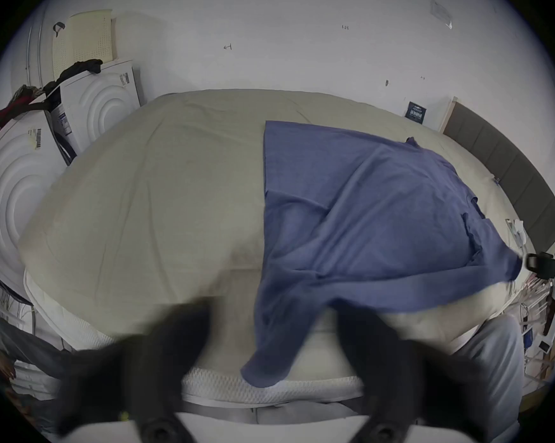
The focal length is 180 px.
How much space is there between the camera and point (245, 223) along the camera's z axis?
0.217m

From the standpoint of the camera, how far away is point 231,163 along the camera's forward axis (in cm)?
29.7

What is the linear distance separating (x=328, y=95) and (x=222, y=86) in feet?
2.050

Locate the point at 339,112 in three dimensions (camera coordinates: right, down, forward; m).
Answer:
(0.233, -0.405, 0.567)

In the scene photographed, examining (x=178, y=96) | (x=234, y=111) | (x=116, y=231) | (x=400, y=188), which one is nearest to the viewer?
(x=116, y=231)

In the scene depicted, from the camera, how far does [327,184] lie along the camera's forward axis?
10.64 inches

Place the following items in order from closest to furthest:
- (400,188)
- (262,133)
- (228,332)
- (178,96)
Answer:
1. (228,332)
2. (400,188)
3. (262,133)
4. (178,96)

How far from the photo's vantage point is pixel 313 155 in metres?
0.321

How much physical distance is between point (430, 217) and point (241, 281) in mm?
319

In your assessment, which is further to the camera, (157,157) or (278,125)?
(278,125)

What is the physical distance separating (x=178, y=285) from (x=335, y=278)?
0.162m

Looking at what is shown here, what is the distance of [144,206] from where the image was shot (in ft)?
0.739

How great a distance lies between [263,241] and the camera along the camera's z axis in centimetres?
20.3

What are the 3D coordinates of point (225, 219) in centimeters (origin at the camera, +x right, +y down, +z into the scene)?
(-6.5, -0.3, 22.0)

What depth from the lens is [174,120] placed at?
1.452 ft

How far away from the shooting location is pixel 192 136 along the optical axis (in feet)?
1.190

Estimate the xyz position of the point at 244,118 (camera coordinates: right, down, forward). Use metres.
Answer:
(-0.090, -0.283, 0.438)

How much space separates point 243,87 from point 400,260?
3.732ft

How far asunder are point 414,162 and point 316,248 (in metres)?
0.393

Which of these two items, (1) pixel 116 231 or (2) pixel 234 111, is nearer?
(1) pixel 116 231

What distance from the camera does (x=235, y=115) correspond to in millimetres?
456

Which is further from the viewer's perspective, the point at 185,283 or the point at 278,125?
the point at 278,125

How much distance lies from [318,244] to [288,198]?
80 millimetres
